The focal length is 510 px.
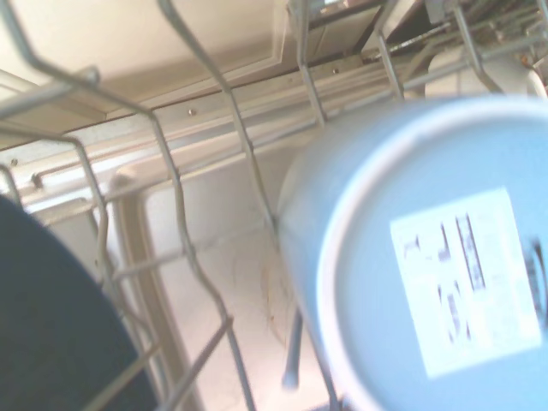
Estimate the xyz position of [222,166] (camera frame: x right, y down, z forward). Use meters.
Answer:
(-0.057, -0.040, 0.492)

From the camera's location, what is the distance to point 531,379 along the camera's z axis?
0.11 m

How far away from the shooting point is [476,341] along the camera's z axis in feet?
0.35

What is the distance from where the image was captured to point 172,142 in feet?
1.53

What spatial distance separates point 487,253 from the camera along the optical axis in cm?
10.7

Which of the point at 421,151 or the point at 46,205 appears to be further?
the point at 46,205

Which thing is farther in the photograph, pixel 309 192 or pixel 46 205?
pixel 46 205

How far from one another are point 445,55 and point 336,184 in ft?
1.23

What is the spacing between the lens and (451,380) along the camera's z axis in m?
0.11

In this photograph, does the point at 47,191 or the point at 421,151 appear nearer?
the point at 421,151

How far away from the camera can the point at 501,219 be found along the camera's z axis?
106mm

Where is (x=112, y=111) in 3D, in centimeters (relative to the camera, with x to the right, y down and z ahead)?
(-16.5, -9.5, 50.5)

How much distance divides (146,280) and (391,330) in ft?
1.29

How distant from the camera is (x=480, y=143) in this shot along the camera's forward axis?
104mm

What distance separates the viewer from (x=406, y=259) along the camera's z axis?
106 millimetres

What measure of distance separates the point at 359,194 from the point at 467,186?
0.074ft

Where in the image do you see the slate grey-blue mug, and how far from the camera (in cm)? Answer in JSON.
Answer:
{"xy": [428, 256], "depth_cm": 10.6}

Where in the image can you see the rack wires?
(180,197)

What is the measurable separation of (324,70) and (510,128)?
43.0 centimetres
